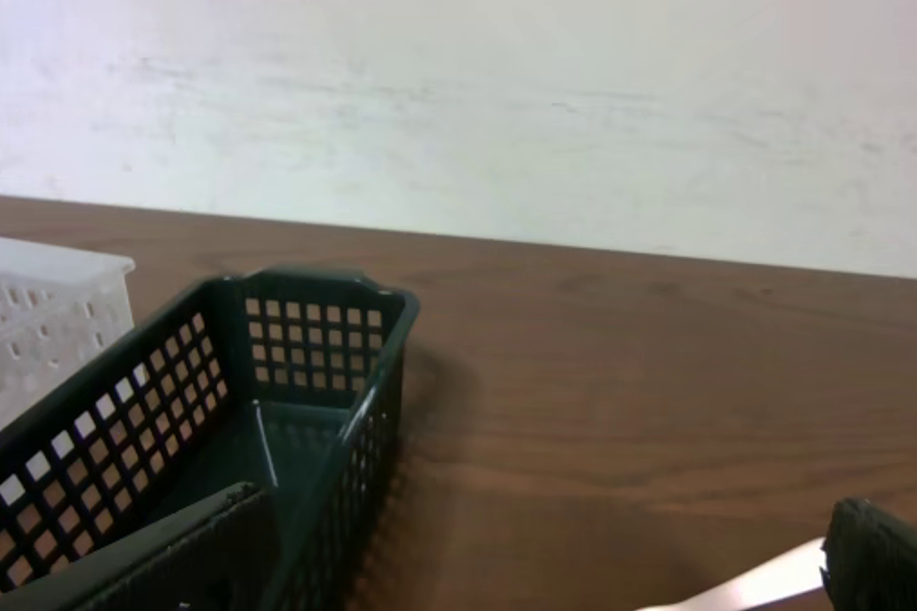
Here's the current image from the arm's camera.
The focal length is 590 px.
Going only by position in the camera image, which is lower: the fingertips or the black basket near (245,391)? the fingertips
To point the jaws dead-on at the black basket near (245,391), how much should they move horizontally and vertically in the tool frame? left: 18.7 cm; down: 11.7 cm
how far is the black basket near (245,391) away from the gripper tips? 32.4 cm
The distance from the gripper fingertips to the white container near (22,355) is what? 30.4 cm
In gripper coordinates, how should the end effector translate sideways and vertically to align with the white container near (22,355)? left: 24.7 cm; down: 5.6 cm
